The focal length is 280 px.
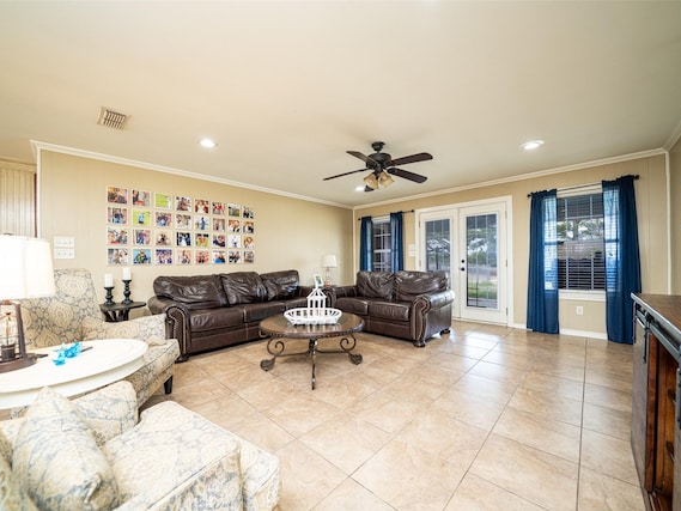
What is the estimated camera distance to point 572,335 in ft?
13.1

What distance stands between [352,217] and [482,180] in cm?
311

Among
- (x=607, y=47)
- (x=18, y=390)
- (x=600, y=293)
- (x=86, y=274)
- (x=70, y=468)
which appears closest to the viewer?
(x=70, y=468)

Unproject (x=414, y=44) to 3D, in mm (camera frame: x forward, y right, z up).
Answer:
(1708, 455, 1285)

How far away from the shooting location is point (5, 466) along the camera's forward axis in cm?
46

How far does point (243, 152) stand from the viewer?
346 cm

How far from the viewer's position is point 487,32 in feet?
5.27

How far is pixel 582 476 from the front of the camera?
4.81 feet

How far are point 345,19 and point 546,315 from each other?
4.54 m

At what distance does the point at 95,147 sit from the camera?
333 centimetres

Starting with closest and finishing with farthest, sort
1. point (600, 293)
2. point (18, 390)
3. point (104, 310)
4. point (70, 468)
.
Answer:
point (70, 468) → point (18, 390) → point (104, 310) → point (600, 293)

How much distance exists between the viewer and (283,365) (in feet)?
9.95

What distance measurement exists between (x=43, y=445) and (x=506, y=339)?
14.6ft

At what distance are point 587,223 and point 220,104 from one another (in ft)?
15.8

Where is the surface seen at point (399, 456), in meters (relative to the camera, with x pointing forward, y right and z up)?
(1.64, 0.34, -1.17)

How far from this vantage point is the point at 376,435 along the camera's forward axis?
1.84 meters

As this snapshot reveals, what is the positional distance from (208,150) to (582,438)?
4265 mm

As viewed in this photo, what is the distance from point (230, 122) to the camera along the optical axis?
2704mm

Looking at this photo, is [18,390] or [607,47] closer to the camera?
[18,390]

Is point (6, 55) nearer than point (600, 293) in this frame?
Yes

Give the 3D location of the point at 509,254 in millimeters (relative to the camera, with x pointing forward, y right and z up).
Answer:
(4579, 2776, 26)

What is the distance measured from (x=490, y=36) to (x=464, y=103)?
0.74 meters

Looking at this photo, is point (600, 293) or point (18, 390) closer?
point (18, 390)
